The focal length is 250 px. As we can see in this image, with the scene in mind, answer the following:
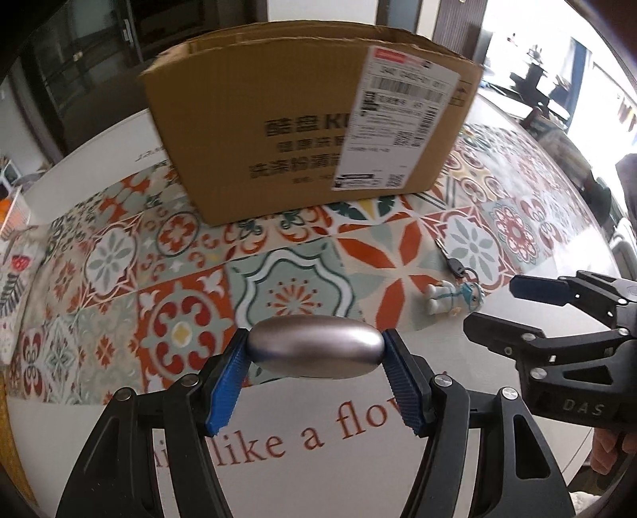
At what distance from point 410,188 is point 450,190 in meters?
0.067

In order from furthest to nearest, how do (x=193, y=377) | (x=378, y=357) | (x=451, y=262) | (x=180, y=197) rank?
(x=180, y=197), (x=451, y=262), (x=378, y=357), (x=193, y=377)

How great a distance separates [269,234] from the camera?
0.679 ft

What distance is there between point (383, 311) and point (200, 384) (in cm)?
14.1

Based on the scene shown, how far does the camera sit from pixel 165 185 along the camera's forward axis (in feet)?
0.786

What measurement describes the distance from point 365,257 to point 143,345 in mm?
202

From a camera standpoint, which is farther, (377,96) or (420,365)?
(377,96)

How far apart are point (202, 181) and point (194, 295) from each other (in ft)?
0.294

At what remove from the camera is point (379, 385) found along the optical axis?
154 millimetres

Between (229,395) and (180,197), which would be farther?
(180,197)

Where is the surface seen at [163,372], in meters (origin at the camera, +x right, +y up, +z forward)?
(-0.118, -0.078, 0.151)

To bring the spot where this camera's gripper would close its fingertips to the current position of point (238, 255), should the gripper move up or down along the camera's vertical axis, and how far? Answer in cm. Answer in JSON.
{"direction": "up", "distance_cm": 4.7}

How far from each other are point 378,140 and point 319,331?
0.145m

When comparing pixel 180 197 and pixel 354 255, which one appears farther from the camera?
pixel 180 197

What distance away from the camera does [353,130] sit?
14.9 cm

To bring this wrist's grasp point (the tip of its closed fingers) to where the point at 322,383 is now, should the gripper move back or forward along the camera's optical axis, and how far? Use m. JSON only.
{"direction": "forward", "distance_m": 0.024}

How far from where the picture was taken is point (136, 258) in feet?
0.639

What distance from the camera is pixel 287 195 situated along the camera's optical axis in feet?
0.640

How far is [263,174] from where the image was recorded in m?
0.168

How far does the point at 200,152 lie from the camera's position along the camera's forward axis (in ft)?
0.439

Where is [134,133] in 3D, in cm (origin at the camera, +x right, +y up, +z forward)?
(-34.6, 26.1, 31.5)

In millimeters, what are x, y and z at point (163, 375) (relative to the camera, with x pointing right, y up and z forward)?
(-118, -80, 150)

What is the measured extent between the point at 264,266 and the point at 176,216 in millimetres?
116

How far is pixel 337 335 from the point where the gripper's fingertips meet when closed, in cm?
3.7

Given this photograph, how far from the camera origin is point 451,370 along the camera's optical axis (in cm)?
15.8

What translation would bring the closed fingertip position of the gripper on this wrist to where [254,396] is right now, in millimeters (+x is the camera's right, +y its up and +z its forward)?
(-42, -51, 19)

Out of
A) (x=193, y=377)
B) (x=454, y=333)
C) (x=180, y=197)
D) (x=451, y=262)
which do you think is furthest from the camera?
(x=180, y=197)
